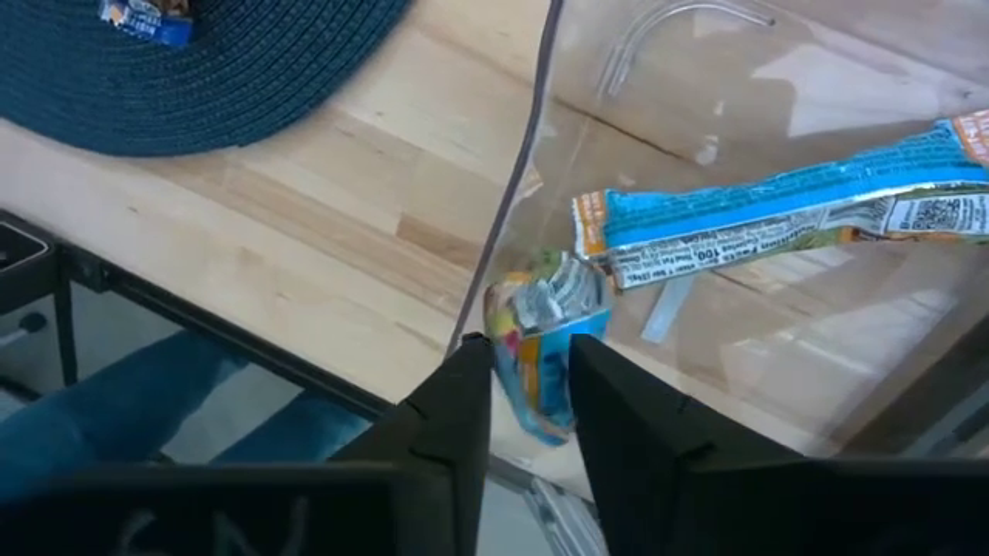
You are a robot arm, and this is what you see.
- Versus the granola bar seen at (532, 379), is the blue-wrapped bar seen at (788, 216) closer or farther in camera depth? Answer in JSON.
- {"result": "farther"}
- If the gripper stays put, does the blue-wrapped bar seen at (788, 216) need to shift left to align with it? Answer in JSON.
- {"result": true}
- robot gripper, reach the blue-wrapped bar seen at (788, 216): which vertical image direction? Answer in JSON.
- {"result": "up"}
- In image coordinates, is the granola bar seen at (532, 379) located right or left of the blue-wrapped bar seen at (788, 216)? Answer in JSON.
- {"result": "left"}
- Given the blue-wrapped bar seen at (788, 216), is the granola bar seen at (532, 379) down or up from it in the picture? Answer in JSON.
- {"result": "down"}
